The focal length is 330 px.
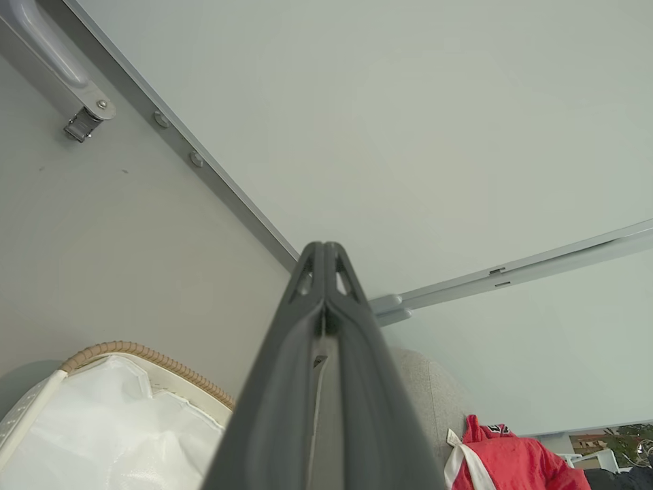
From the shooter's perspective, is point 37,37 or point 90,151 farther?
point 90,151

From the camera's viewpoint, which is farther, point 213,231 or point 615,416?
point 615,416

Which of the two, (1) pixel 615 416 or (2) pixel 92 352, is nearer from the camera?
(2) pixel 92 352

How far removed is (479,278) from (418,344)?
1.025 ft

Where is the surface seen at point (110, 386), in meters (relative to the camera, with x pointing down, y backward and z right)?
(0.158, -0.361, -0.241)

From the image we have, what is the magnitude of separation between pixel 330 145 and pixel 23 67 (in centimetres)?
50.6

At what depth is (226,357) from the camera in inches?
24.63

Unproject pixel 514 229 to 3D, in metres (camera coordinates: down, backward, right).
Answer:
(-0.034, -0.700, 0.393)

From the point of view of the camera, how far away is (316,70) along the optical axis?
52.8cm

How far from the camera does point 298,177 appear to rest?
66.9 centimetres

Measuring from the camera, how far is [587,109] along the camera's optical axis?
522 mm

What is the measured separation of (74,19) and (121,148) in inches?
10.24

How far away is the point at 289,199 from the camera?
70.7 centimetres

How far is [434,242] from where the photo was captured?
74.8 cm

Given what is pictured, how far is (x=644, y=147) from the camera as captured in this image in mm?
551

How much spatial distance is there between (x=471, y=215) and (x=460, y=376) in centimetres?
67.7

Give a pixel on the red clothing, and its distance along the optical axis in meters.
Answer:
[510, 462], 0.493 meters

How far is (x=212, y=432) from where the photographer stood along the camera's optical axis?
450mm
